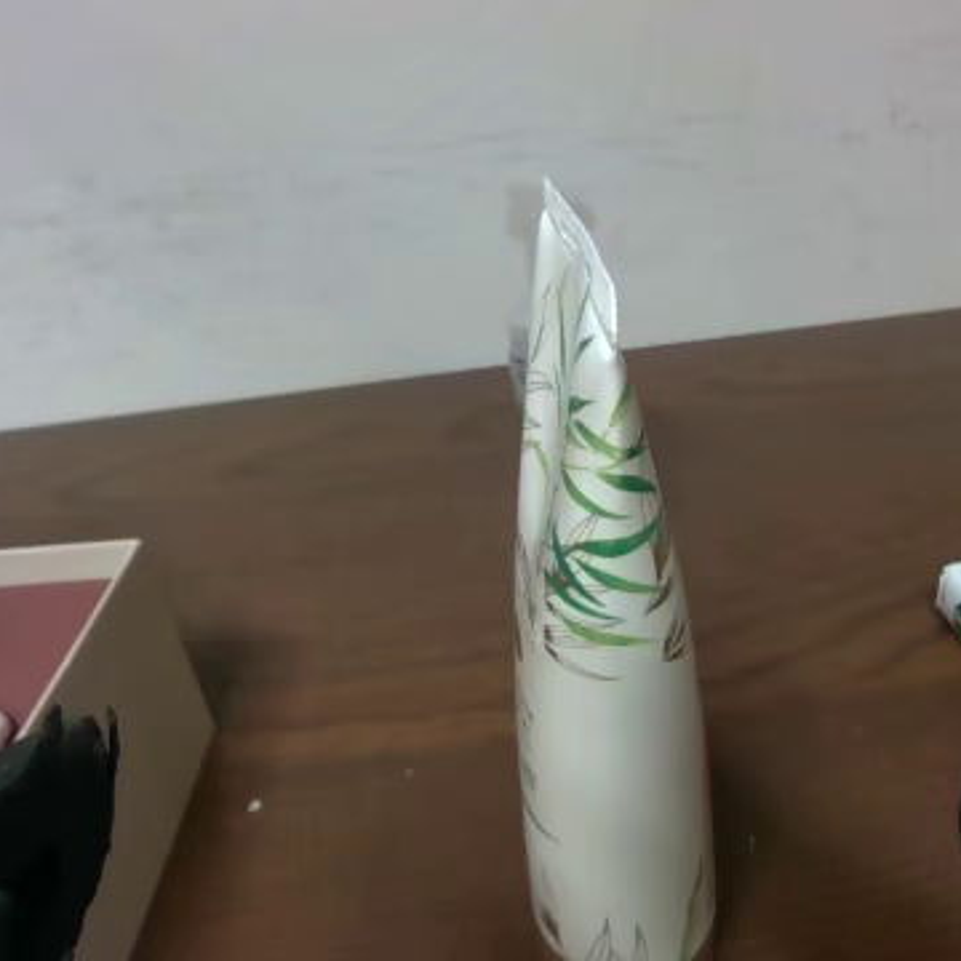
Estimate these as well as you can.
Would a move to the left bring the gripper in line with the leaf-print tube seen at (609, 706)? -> no
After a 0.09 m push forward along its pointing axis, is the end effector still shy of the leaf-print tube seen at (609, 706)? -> no
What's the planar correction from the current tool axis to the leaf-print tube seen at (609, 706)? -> right by 0.015 m, down by 0.044 m
